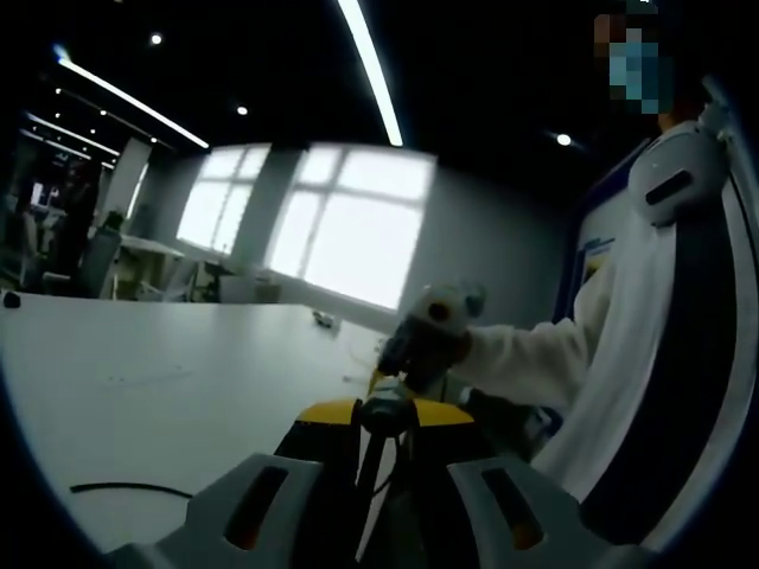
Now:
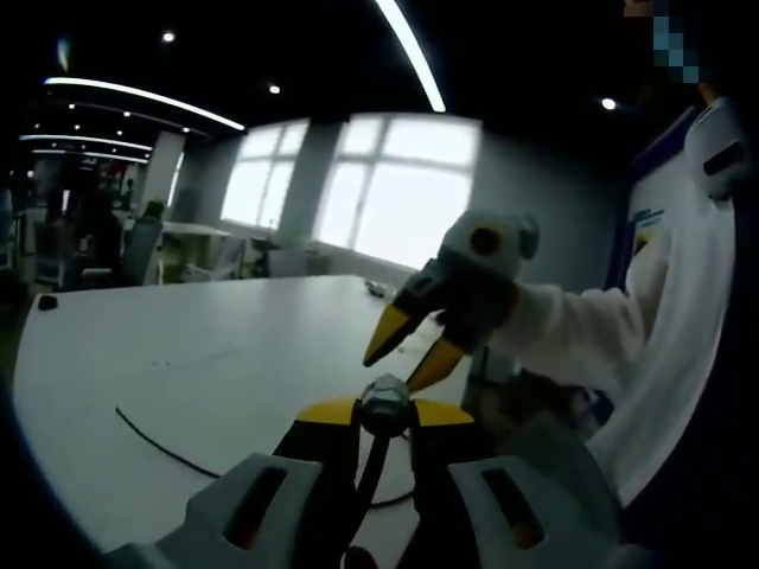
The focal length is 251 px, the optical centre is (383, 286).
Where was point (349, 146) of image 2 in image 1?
[306, 175]
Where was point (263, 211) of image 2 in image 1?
[218, 234]
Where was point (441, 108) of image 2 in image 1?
[399, 142]
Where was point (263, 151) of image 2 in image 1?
[224, 172]
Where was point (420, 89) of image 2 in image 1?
[380, 122]
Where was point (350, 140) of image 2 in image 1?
[308, 169]
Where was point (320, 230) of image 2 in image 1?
[272, 258]
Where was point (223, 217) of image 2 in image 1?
[179, 237]
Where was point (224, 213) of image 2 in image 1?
[180, 233]
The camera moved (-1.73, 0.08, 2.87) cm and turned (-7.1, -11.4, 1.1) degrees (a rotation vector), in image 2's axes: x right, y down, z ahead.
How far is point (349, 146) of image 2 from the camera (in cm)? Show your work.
In image 1: (306, 175)
Lens distortion: too large to triangulate
Estimated depth ≈ 264.9 cm
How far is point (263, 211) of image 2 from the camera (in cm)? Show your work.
In image 1: (218, 234)
Lens distortion: too large to triangulate
Estimated depth ≈ 316.2 cm
